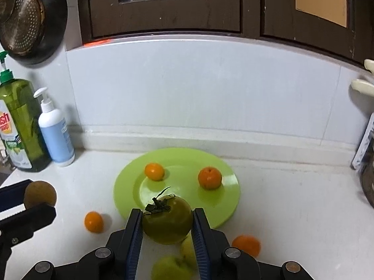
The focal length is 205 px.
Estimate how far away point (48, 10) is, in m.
0.268
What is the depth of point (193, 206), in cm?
33.0
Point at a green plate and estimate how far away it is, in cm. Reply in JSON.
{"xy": [227, 193], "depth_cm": 33.4}
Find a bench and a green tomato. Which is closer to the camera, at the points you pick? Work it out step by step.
Bench: pixel (297, 230), depth ≈ 27.5 cm
Green tomato: pixel (168, 220), depth ≈ 10.2 cm
Comparison: 10.2 < 27.5
Answer: green tomato
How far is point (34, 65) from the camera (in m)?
0.385
